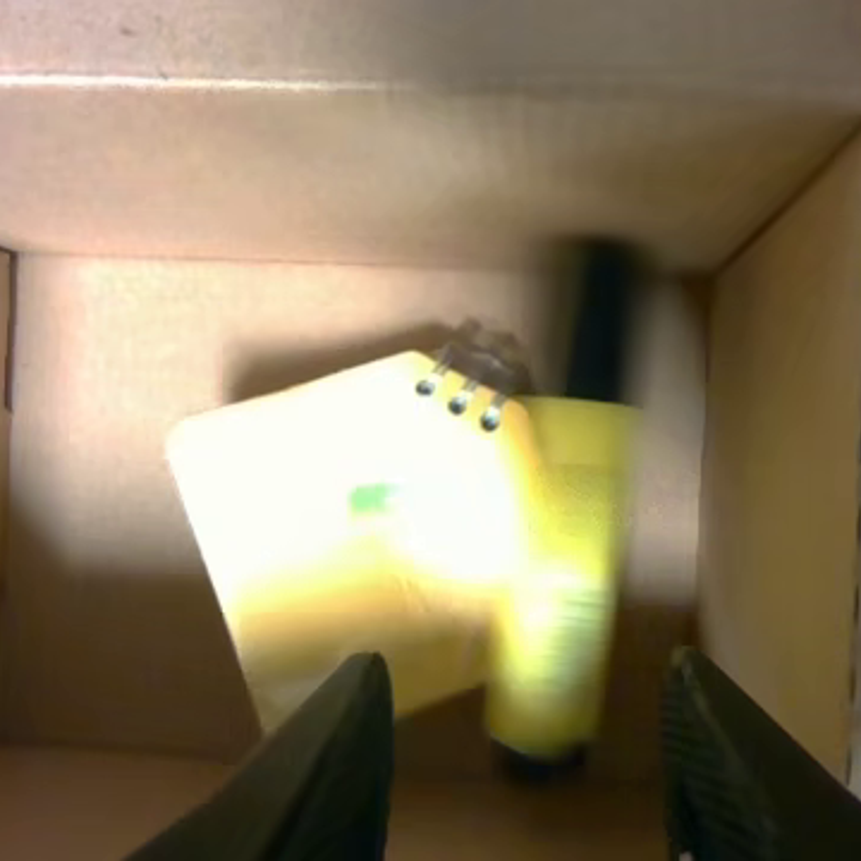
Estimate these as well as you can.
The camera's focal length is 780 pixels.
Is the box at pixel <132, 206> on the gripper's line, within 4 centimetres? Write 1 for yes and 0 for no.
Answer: 0
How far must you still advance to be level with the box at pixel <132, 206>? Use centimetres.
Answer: 9.1
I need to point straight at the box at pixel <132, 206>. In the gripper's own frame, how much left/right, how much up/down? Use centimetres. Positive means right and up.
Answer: -8.0, 4.6
